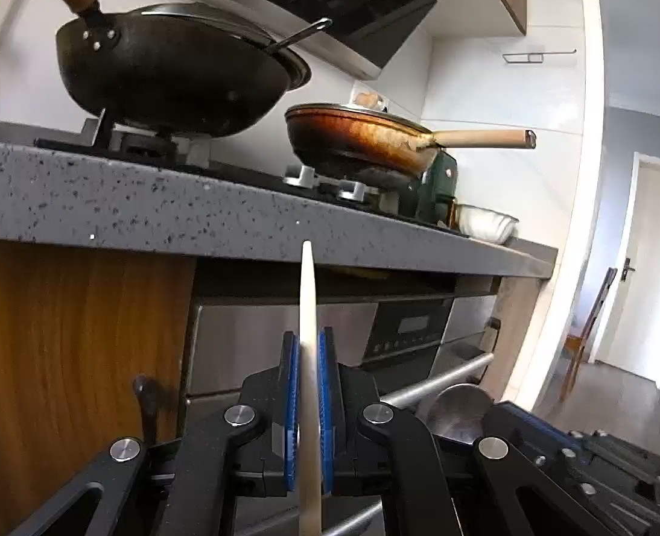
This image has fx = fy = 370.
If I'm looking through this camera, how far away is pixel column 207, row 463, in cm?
6.3 cm

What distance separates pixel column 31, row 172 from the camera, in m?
0.121 m

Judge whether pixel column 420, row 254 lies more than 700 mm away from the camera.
nope

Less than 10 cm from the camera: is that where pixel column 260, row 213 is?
nope

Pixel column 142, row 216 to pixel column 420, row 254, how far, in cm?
26.4 cm

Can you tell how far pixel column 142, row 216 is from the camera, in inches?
6.6 in

